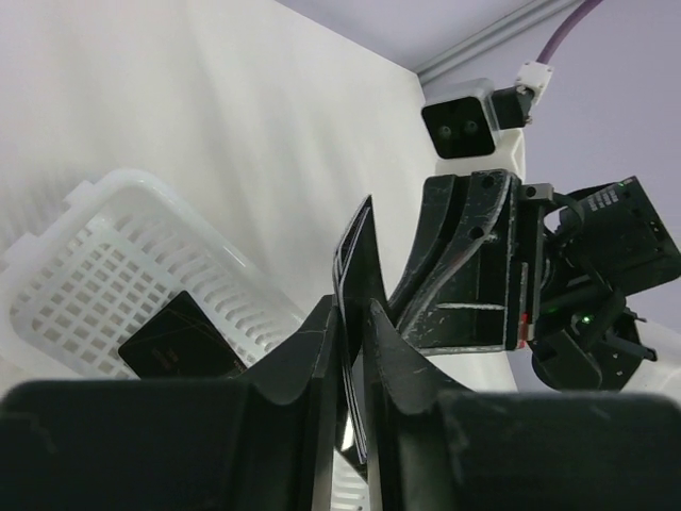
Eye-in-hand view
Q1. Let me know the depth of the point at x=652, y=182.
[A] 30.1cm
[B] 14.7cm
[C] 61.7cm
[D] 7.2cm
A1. C

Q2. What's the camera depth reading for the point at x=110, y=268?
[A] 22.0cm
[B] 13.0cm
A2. A

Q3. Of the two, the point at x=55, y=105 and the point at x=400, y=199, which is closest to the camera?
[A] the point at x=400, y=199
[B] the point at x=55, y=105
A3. B

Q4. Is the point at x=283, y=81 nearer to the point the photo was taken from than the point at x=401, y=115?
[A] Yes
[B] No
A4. A

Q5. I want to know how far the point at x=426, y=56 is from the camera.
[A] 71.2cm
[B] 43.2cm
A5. A

